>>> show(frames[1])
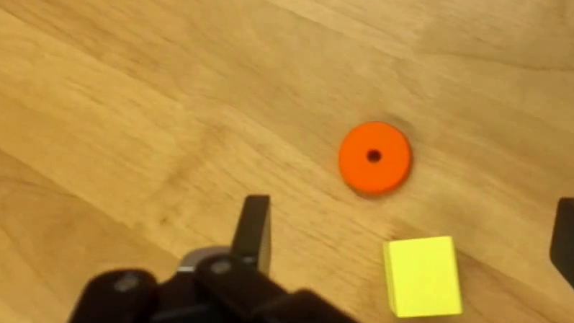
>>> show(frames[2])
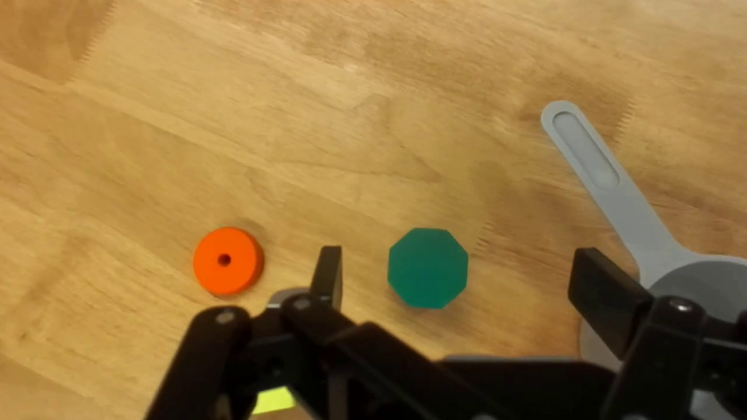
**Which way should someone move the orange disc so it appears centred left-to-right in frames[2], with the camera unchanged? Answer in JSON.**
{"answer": "right"}

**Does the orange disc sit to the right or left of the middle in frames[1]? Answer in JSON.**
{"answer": "right"}

